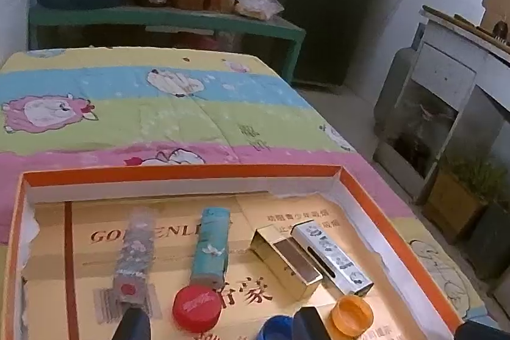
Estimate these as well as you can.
In a mirror-image copy of this picture, where would the red cap located at (197, 308) be relative to the blue cap located at (276, 339): left or right?
Right.
After mirroring the image horizontally, which of the two has the larger x coordinate, the blue cap located at (276, 339) or the red cap located at (197, 308)?
The red cap.
